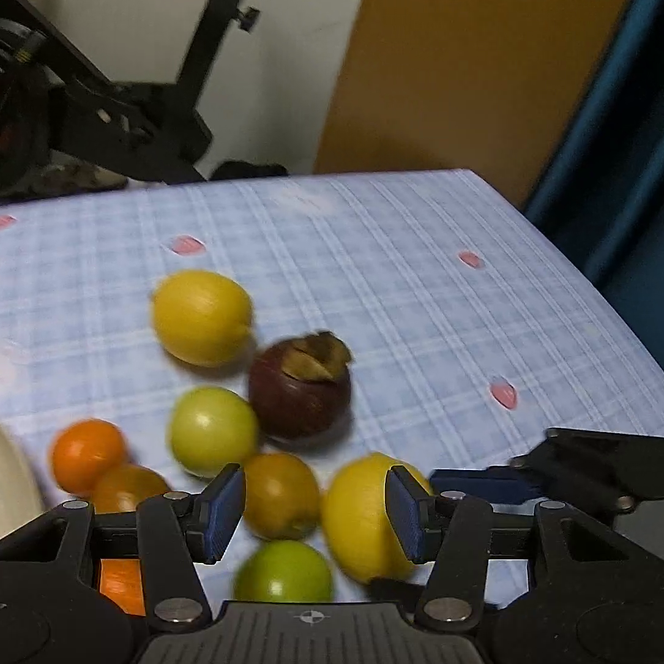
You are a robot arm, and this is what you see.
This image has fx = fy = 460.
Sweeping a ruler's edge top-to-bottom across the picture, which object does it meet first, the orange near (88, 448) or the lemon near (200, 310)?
the lemon
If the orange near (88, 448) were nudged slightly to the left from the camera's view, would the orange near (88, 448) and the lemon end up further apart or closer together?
further apart
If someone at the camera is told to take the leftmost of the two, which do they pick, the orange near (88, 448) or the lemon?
the orange
